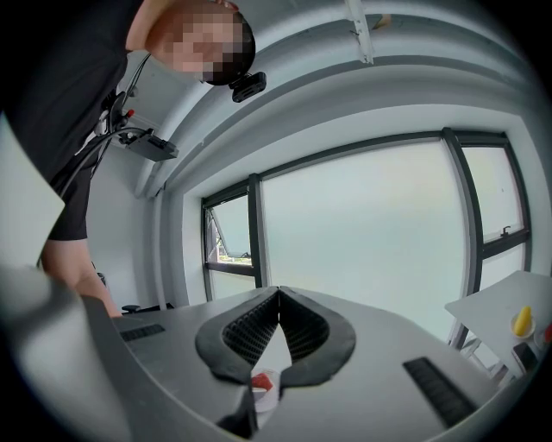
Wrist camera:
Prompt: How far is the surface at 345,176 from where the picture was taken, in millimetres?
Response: ~866 millimetres

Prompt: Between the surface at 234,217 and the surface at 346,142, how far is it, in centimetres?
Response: ~129.6 centimetres

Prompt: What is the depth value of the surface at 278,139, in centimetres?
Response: ~75.0 centimetres

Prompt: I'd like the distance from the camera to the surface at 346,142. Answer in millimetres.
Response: ~764 millimetres

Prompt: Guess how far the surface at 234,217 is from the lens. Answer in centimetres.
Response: ~144.9 centimetres

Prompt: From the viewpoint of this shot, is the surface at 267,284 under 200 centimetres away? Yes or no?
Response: Yes

